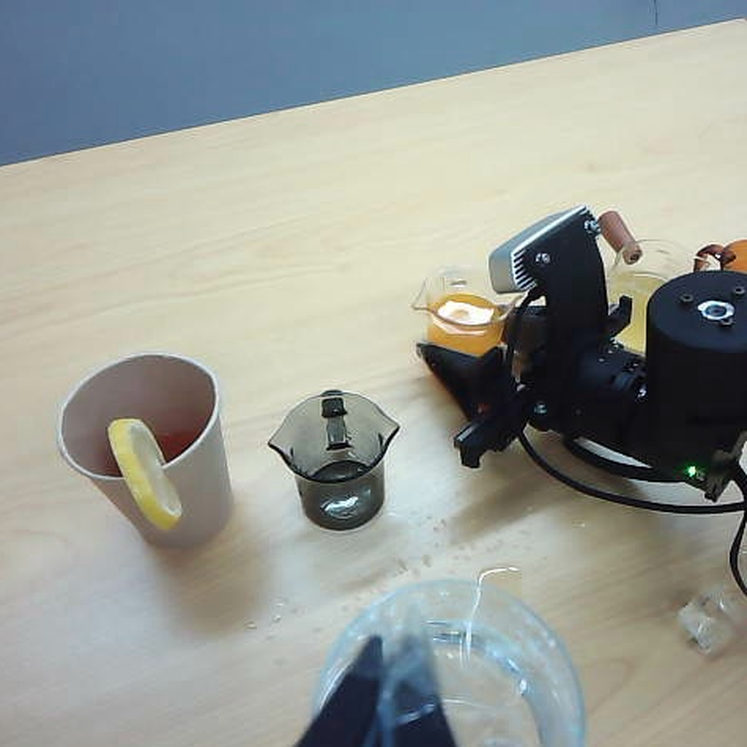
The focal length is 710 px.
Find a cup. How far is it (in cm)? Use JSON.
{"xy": [159, 390], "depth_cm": 38.5}
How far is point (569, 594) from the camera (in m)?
0.398
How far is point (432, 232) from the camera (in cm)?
59.3
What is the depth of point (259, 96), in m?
1.917
